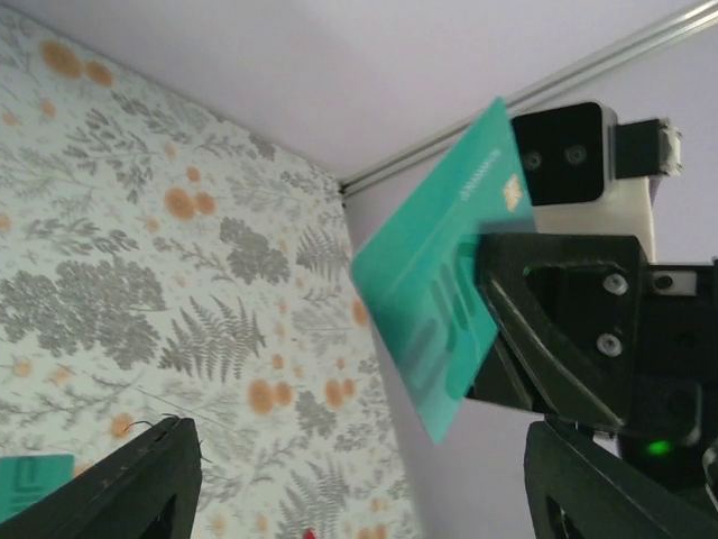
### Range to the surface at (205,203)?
The surface at (205,203) sits about 23 in away.

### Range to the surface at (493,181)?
The surface at (493,181) sits about 5 in away.

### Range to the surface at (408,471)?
The surface at (408,471) sits about 31 in away.

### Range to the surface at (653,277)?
The surface at (653,277) sits about 7 in away.

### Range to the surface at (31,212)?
The surface at (31,212) sits about 16 in away.

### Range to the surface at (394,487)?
The surface at (394,487) sits about 29 in away.

